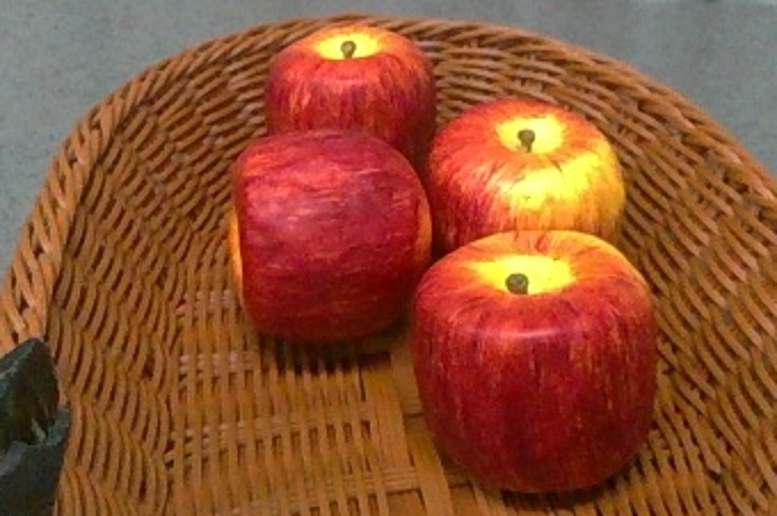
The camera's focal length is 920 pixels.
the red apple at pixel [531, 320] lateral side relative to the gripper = right
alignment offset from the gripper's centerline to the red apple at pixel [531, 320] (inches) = right by 1.6 / down by 3.2
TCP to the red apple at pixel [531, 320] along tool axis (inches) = 4.0
